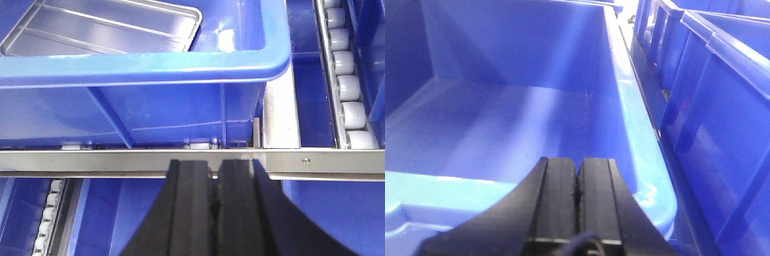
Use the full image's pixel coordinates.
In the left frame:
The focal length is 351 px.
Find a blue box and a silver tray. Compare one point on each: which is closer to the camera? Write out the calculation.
Blue box: pixel (161, 65), depth ≈ 24.0 cm
Silver tray: pixel (101, 25), depth ≈ 49.3 cm
Depths: 24.0 < 49.3
Closer to the camera: blue box
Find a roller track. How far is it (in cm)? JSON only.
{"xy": [339, 57], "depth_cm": 45.0}
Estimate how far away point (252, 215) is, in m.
0.089
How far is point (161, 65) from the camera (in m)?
0.240
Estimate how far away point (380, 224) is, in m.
0.778
